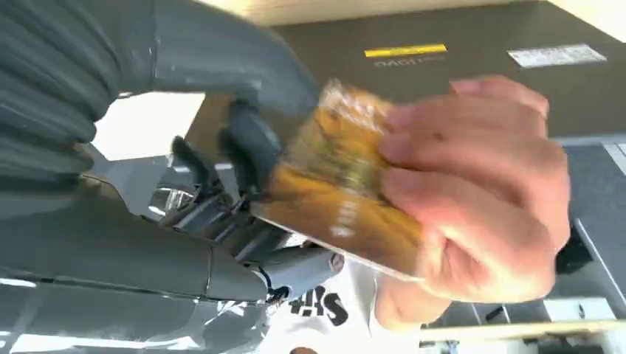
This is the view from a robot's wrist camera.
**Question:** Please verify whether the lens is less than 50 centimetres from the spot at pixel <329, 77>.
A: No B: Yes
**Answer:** B

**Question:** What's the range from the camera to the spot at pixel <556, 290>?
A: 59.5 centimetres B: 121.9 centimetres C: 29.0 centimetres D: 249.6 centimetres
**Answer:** D

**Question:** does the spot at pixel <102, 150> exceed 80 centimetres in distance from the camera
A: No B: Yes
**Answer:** A

